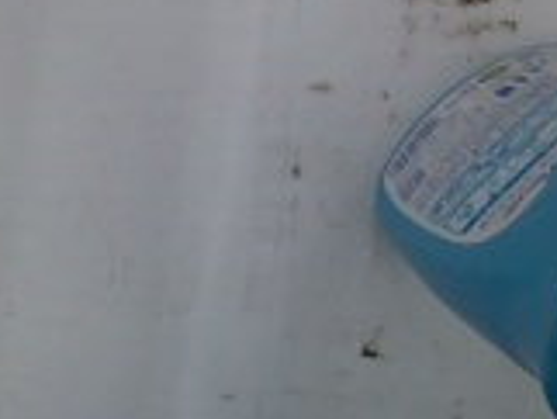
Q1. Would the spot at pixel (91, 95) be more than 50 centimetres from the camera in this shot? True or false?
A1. False.

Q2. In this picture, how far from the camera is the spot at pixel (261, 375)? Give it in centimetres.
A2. Approximately 30.0 centimetres.

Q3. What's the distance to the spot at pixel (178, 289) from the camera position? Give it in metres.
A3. About 0.291 metres.

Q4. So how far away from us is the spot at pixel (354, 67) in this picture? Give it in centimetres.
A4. That's 27.8 centimetres.

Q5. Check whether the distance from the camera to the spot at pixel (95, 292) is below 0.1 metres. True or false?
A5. False.

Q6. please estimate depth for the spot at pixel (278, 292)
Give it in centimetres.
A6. 29.4 centimetres from the camera.

